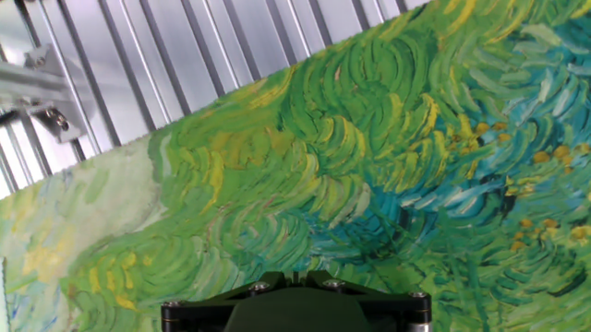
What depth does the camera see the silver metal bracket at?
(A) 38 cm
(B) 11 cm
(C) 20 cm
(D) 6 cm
A
